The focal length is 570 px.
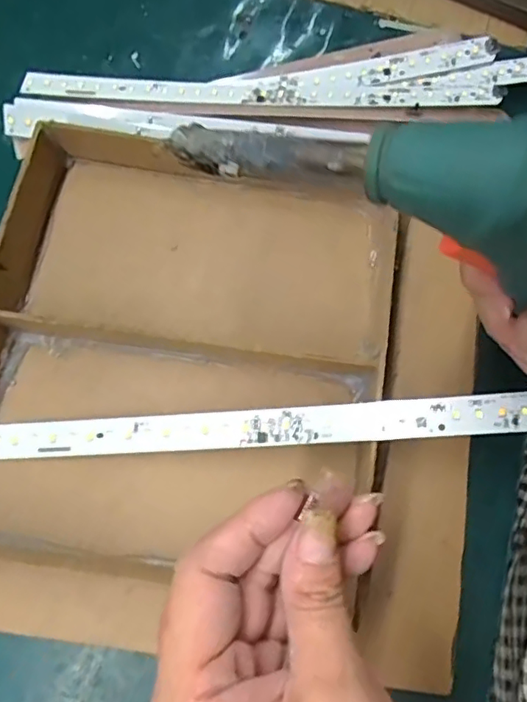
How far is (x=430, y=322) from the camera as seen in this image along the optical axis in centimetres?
30.1

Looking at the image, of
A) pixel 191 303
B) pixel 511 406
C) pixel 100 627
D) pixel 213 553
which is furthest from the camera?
pixel 191 303

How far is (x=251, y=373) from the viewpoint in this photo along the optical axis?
1.014ft

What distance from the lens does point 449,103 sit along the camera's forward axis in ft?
1.060

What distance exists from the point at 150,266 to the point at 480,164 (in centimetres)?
20.9

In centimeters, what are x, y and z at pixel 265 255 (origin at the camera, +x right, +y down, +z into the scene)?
(0.2, -5.6, 32.1)

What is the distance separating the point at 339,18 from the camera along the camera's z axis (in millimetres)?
360

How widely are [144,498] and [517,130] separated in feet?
0.773

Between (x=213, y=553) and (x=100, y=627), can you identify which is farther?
(x=100, y=627)

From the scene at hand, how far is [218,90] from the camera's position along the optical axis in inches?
13.31

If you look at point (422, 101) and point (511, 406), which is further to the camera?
point (422, 101)

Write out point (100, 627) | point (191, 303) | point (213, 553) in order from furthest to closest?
point (191, 303), point (100, 627), point (213, 553)

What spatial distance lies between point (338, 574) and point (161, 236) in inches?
8.45

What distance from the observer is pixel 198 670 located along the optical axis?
0.166 metres

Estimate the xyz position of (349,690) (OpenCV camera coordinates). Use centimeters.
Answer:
(2.5, 9.5, 16.5)

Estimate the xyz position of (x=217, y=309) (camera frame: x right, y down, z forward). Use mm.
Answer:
(-24, -25, 322)

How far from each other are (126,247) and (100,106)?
88 mm

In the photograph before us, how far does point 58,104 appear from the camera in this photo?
34.0cm

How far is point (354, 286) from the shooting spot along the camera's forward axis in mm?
310

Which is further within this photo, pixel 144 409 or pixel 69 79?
pixel 69 79

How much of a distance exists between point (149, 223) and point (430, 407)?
18.9cm

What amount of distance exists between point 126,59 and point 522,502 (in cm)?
37.1

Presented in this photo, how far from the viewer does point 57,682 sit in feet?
0.942
